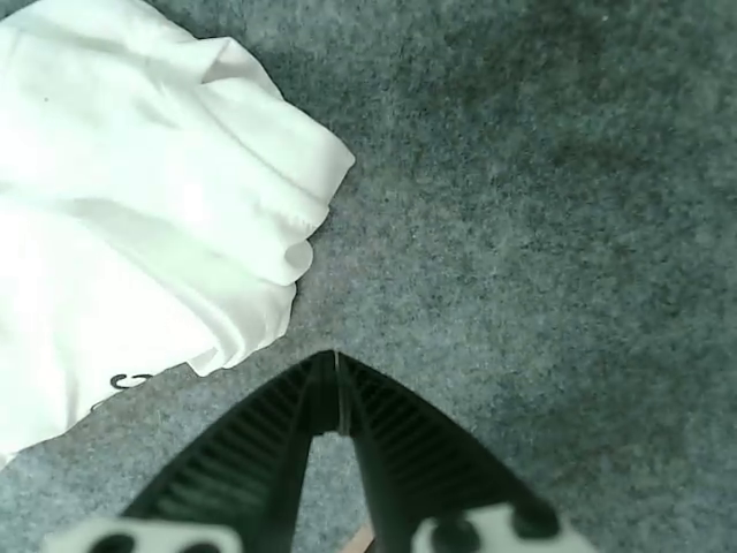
> Between the point at [546, 88] and the point at [251, 463], which is at greater depth?
1. the point at [251, 463]
2. the point at [546, 88]
2
> Estimate how far from the lens the point at [509, 177] is.
1. 19 cm
2. 41 cm
1
> Find the real distance, not the image one, between the point at [546, 88] and the point at [251, 463].
1. 15 cm
2. 32 cm
1
> Camera-to-point at [159, 89] range?
1. 10 cm
2. 16 cm
2
> Which has more distance from the camera: the point at [25, 226] or the point at [357, 399]?
1. the point at [357, 399]
2. the point at [25, 226]
2
> Camera-to-point at [594, 370] range?
1. 52 cm
2. 33 cm
3. 14 cm
4. 21 cm
4
> I need the actual distance from the point at [159, 89] to the point at [357, 399], not the on-screen one.
1. 7 cm
2. 11 cm
3. 18 cm
4. 28 cm
2
